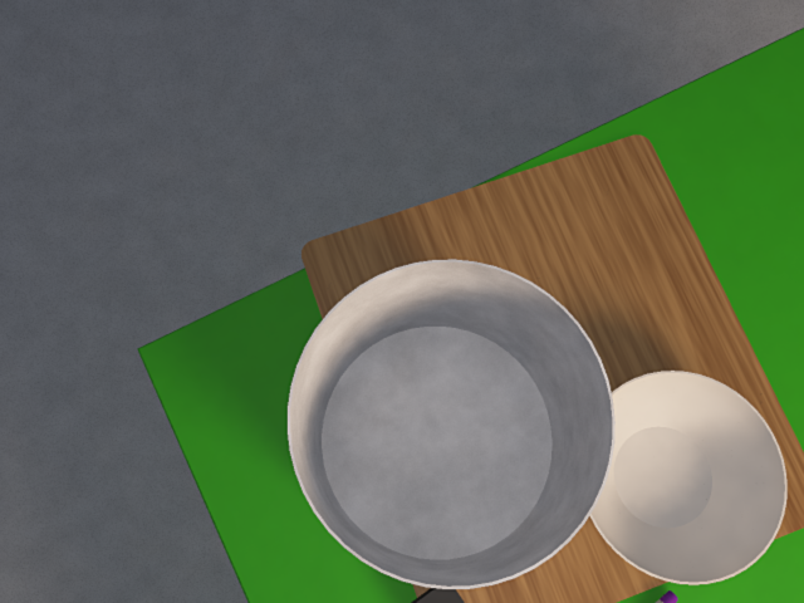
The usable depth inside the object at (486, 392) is 16.9 centimetres.
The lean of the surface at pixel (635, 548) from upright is 41°.
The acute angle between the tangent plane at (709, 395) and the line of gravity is 37°.
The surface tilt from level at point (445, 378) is 0°.
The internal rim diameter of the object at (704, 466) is 17.3 centimetres.
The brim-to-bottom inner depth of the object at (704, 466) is 4.8 centimetres.
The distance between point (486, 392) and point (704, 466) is 20.9 centimetres.
